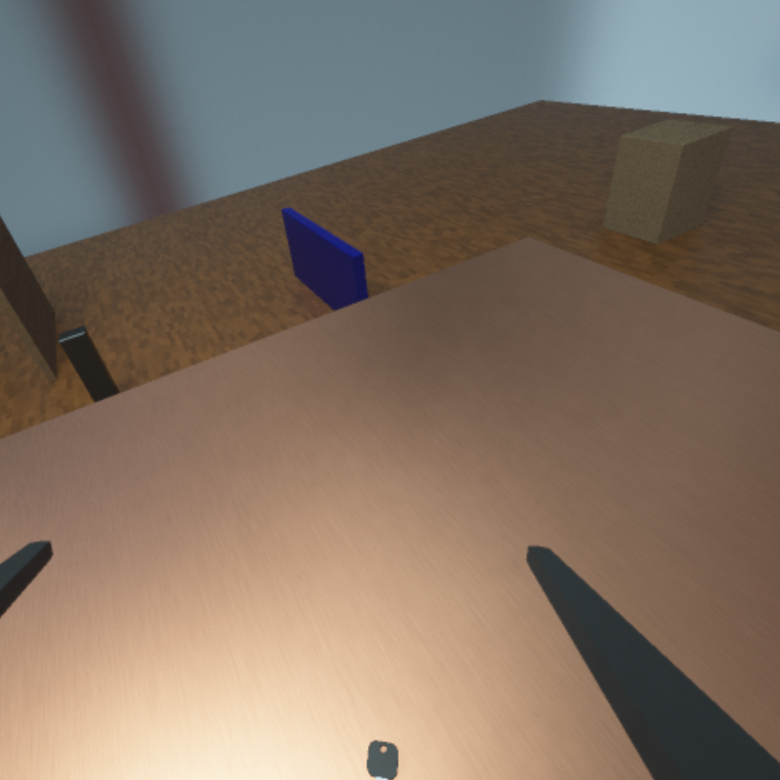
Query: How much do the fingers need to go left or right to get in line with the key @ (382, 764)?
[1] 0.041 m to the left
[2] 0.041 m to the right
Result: [2] 0.041 m to the right
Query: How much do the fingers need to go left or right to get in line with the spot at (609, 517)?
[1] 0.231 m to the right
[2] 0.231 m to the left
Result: [1] 0.231 m to the right
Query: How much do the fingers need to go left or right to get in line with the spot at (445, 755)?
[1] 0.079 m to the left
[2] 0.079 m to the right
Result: [2] 0.079 m to the right
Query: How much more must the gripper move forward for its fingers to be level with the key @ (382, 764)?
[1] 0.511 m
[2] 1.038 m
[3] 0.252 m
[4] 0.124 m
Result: [4] 0.124 m
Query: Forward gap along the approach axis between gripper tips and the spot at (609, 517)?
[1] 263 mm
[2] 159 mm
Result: [1] 263 mm
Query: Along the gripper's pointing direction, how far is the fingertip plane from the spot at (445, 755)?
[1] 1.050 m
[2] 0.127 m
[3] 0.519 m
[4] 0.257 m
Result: [2] 0.127 m
